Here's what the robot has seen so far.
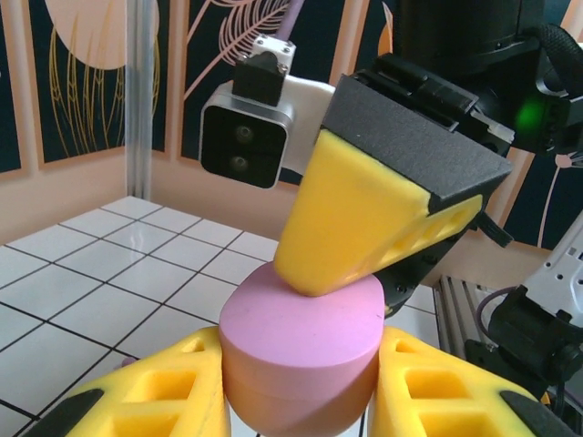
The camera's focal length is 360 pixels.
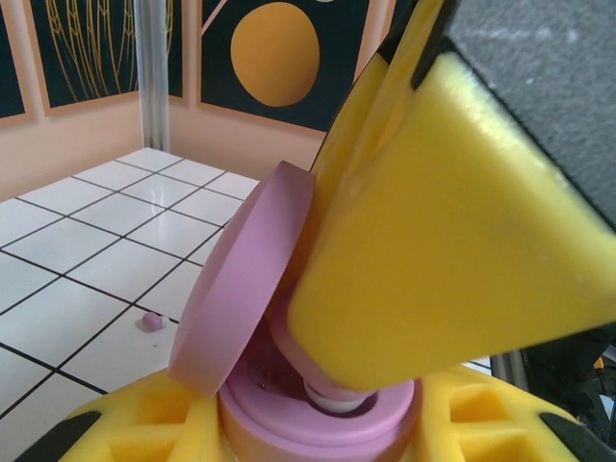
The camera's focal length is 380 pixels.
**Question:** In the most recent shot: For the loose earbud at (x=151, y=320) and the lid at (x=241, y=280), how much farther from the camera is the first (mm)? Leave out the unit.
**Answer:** 344

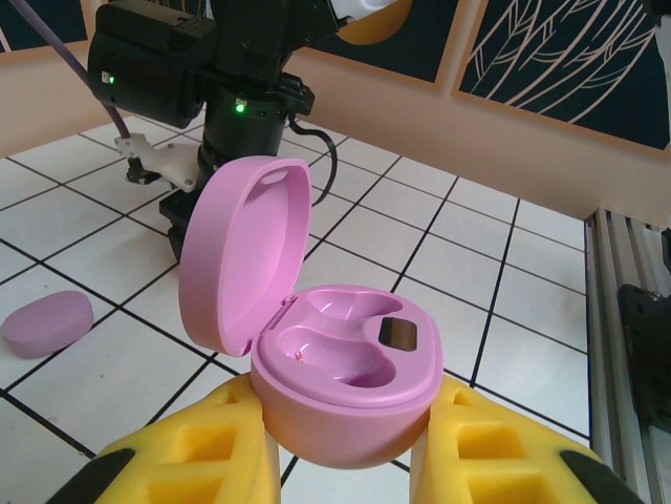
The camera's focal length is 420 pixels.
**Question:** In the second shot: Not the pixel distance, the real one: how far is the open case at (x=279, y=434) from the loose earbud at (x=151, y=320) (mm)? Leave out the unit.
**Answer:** 376

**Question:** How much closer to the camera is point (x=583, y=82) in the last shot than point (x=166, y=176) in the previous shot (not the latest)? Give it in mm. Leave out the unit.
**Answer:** 116

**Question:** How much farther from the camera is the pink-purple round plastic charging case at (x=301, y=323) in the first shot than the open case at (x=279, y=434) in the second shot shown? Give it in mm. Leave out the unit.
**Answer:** 20

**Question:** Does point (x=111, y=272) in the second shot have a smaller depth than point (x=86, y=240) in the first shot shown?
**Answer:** yes

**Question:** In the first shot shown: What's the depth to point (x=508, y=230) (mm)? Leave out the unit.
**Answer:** 690

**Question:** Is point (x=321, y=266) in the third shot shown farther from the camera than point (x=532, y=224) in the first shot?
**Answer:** no

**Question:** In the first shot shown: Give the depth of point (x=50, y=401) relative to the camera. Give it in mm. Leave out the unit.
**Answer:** 355

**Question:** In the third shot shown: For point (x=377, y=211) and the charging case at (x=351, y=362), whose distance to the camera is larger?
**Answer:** point (x=377, y=211)

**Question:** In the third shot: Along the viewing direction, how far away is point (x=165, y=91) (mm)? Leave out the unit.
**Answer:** 265

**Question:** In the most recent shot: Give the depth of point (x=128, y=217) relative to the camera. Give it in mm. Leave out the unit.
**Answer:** 460

